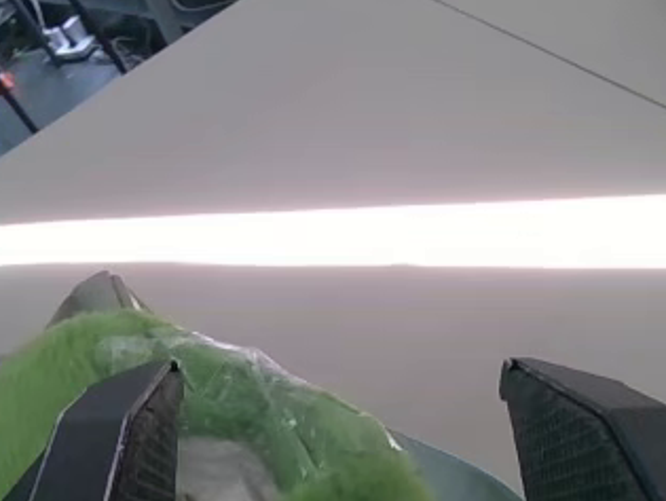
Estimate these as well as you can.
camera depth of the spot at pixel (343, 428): 11.4 cm
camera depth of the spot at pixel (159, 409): 9.6 cm
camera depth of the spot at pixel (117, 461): 7.1 cm
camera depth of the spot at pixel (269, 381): 12.6 cm
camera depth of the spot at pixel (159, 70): 63.1 cm
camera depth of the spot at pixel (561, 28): 46.7 cm
